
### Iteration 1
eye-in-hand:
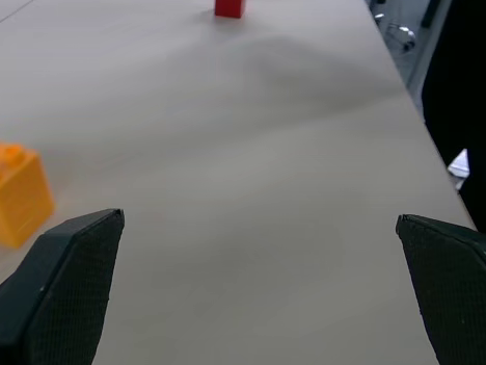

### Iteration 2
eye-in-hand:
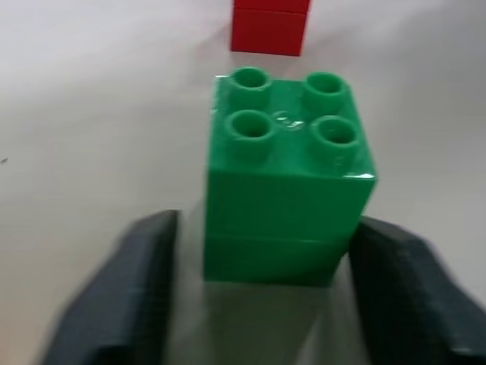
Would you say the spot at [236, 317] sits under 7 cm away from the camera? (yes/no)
no

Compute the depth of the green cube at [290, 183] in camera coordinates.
7.9 cm

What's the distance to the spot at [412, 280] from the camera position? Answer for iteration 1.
9.7 cm

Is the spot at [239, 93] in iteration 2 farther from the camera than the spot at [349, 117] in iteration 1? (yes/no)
no

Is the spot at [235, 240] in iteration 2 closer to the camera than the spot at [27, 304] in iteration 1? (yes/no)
no

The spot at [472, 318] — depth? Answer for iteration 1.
7.1 cm

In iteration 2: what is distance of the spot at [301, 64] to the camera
18.3 cm

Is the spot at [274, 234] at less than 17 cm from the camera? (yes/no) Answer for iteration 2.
yes

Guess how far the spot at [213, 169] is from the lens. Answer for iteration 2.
7.8 cm

